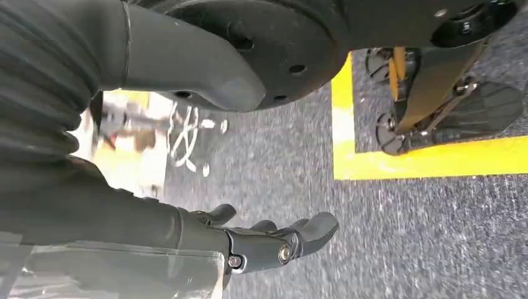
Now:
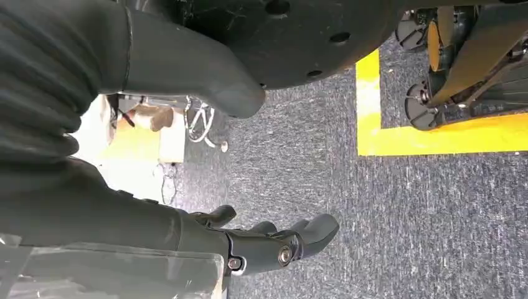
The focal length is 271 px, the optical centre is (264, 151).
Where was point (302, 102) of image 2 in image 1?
[282, 128]
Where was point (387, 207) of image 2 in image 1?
[362, 229]
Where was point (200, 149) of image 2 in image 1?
[181, 173]
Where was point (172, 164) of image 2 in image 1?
[152, 187]
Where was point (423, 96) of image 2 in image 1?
[390, 124]
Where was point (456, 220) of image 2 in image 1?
[425, 241]
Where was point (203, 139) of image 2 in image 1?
[184, 163]
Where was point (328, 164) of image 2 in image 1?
[306, 187]
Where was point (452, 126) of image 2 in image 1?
[417, 151]
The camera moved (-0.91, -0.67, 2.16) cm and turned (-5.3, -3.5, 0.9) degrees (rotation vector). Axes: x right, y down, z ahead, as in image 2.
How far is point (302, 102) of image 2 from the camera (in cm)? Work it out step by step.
Match in image 1: (282, 128)
Lens distortion: small
With the camera's turn undone = (282, 128) rotated by (5.3, 3.5, -0.9) degrees = (298, 102)
Parallax in x = 298 - 302 = -4 px, too small to triangulate
Depth by eye ~ 92.8 cm
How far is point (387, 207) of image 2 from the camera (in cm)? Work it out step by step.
Match in image 1: (362, 229)
Lens distortion: small
With the camera's turn undone = (362, 229) rotated by (5.3, 3.5, -0.9) degrees = (380, 202)
Parallax in x = 380 - 387 = -7 px, too small to triangulate
Depth by eye ~ 65.6 cm
